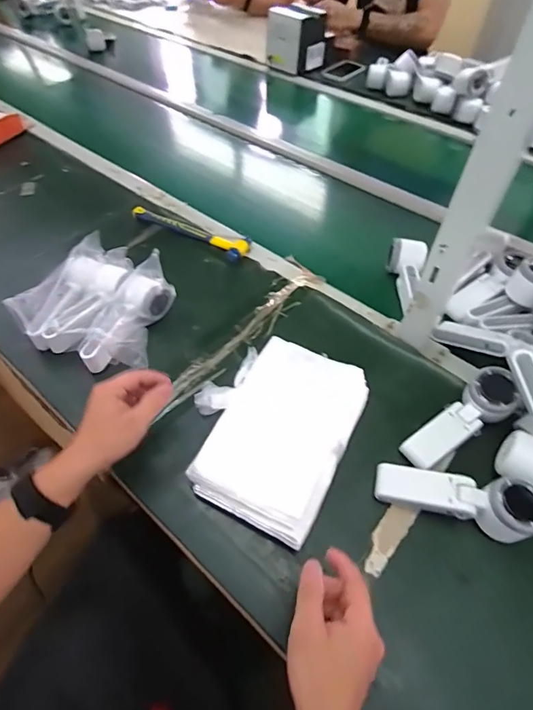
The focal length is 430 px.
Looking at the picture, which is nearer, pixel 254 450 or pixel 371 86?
pixel 254 450

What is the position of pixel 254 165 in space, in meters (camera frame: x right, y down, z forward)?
(-0.068, -1.069, 2.378)

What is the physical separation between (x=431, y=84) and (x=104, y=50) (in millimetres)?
1058

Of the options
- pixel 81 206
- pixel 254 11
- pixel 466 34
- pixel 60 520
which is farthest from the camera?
pixel 254 11

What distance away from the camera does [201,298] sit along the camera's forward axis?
69.7 cm

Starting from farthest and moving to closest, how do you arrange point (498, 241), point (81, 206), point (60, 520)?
point (81, 206) → point (498, 241) → point (60, 520)

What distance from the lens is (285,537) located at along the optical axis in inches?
17.81

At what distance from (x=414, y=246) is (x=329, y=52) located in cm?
94.7

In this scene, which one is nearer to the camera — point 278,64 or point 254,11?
point 278,64

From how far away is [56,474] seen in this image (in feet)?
1.401

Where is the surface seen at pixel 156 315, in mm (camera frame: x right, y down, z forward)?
(-172, -61, 655)

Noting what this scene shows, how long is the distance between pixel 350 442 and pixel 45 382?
467 mm

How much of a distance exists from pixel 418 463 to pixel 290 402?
167mm

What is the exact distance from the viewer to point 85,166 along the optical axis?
94.7 centimetres

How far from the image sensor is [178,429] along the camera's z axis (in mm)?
549

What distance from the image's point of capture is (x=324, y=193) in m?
2.265

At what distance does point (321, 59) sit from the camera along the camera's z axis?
1285 millimetres

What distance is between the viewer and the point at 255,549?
0.474m

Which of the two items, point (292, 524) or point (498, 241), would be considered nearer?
point (292, 524)

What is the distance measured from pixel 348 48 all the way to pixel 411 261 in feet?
3.550

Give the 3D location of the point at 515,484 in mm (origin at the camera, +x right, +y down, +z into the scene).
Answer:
(263, 138, 466)

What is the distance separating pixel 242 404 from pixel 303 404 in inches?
3.07

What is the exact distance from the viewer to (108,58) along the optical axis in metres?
1.412
